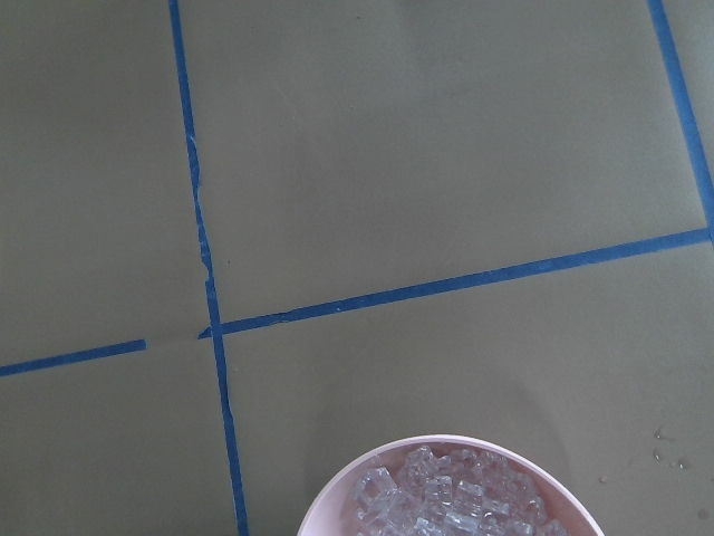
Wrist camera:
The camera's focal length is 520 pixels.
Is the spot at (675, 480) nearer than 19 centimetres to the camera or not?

No.

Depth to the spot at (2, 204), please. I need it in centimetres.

52.9

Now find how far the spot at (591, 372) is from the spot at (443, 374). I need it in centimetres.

11.0

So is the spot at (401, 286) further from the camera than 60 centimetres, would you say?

No.

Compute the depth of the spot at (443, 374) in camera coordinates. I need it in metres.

0.412

